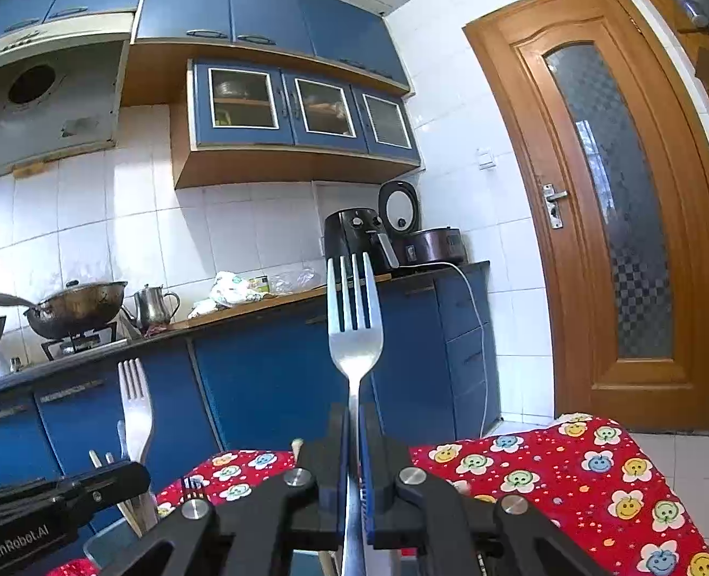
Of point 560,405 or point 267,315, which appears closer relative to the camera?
point 267,315

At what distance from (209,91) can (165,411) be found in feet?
3.267

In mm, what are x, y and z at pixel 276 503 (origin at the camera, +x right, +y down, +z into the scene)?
(-18, 49, 63)

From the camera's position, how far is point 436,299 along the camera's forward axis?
116.6 centimetres

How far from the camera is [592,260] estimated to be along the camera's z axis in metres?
1.033

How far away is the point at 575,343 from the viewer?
1.116 m

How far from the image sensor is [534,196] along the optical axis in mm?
1176

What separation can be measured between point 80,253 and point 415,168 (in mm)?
1522

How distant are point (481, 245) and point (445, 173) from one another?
0.387m

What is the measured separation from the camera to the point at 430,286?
1155 mm

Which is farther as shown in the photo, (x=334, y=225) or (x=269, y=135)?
(x=334, y=225)

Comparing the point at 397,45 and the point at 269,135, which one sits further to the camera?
the point at 397,45

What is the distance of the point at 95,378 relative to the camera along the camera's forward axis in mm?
487

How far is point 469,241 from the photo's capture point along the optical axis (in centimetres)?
146.8

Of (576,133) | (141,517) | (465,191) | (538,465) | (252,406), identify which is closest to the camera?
(141,517)

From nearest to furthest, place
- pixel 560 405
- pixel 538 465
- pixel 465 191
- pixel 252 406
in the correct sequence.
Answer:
1. pixel 538 465
2. pixel 252 406
3. pixel 560 405
4. pixel 465 191

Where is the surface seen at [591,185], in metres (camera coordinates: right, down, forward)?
(0.894, -0.421, 0.983)

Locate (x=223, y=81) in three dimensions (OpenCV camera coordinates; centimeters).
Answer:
(-45.3, -74.6, 94.6)

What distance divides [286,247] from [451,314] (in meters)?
0.722

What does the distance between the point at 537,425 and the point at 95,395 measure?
64.59 inches

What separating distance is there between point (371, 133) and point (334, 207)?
1.316 ft

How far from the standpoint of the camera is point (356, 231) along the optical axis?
3.996ft

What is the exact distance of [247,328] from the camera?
717 millimetres
